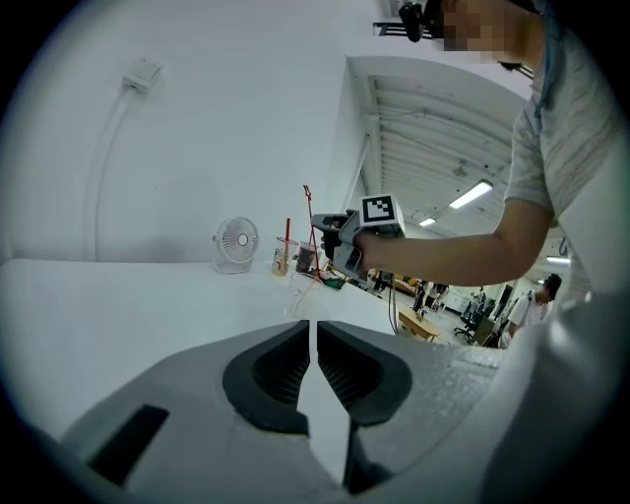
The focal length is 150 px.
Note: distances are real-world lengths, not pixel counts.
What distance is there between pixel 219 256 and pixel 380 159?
120.93 inches

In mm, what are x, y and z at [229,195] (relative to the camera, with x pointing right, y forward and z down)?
(-345, 526, -214)

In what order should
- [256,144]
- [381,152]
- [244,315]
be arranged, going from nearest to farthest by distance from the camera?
[244,315]
[256,144]
[381,152]

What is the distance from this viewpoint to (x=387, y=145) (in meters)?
2.07

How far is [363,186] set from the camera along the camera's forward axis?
3.34 metres

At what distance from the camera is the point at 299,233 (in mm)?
1138

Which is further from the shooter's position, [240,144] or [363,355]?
[240,144]

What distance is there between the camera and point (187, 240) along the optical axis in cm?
42.9

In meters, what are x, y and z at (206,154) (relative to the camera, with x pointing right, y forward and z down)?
(-0.367, 0.378, -0.317)

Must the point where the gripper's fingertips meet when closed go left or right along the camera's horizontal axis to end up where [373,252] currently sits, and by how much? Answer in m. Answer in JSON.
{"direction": "right", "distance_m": 0.091}

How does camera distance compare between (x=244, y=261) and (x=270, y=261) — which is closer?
(x=244, y=261)

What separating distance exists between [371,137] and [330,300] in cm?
232.2

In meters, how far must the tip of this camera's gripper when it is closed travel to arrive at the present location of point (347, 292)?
0.54

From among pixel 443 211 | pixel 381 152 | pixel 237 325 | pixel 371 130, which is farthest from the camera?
pixel 443 211

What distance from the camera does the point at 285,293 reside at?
1.451 feet

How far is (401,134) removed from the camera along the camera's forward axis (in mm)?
1681

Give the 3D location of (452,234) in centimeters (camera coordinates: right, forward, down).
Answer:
(456.5, 393.2, -47.3)

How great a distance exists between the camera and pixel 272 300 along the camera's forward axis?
1.255 feet

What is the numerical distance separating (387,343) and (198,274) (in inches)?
18.91

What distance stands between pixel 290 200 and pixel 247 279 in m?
0.61

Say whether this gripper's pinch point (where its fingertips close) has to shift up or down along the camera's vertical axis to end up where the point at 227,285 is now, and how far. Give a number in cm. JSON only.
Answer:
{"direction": "down", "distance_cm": 5.0}

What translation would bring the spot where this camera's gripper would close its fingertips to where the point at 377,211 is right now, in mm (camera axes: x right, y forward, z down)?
(97, 128, -118)

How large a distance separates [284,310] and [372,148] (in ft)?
8.62

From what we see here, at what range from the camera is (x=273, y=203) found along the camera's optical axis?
0.77 meters

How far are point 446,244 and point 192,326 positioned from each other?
449 mm

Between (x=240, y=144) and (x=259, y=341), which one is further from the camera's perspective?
(x=240, y=144)

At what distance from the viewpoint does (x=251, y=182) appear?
595 mm
